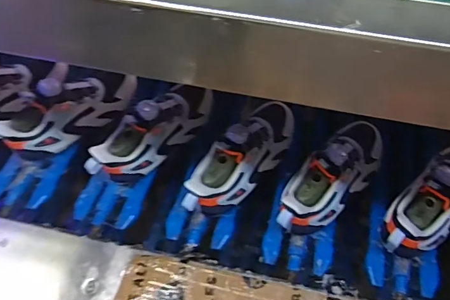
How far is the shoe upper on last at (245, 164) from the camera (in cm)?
60.3
